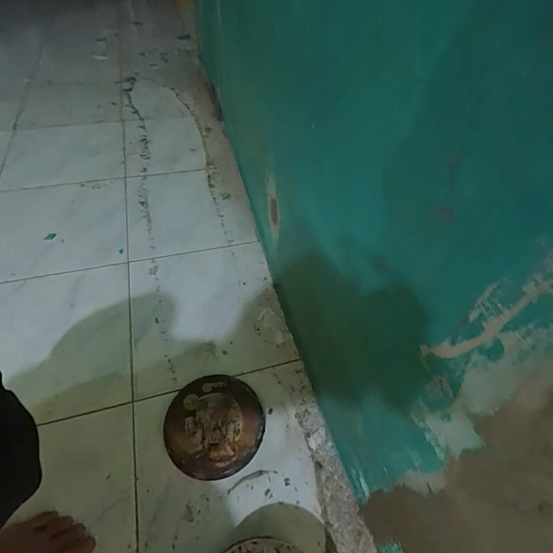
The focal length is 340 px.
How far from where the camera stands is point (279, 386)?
0.578 meters

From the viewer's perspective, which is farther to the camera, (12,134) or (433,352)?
(12,134)

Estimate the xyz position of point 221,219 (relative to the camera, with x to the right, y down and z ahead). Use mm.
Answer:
(-132, -136, 829)

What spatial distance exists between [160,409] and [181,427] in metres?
0.050

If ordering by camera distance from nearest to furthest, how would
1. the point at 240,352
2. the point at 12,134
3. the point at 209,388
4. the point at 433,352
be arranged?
the point at 433,352, the point at 209,388, the point at 240,352, the point at 12,134

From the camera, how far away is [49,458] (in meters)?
0.488

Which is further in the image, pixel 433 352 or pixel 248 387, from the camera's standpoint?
pixel 248 387

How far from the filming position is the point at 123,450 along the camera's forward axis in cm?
50.5

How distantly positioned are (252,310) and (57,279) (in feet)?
1.287

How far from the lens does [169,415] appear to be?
1.745 feet

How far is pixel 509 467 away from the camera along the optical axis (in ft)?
0.677

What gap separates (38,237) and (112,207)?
0.558 ft

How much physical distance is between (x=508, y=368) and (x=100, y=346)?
0.607 m

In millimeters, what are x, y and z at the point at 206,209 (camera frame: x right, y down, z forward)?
(-171, -164, 849)

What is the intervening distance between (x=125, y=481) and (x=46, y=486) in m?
0.101

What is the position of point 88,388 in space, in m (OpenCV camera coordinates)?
(-0.303, 0.180, 0.554)

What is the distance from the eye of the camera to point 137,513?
0.460m

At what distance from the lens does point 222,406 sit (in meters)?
0.538

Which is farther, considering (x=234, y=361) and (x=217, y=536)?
(x=234, y=361)

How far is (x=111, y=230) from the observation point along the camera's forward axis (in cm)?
77.7

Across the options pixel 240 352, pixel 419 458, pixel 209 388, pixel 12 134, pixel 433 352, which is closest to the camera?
pixel 433 352

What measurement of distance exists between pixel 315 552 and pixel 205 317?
0.395 metres

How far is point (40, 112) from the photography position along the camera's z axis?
103.1 cm
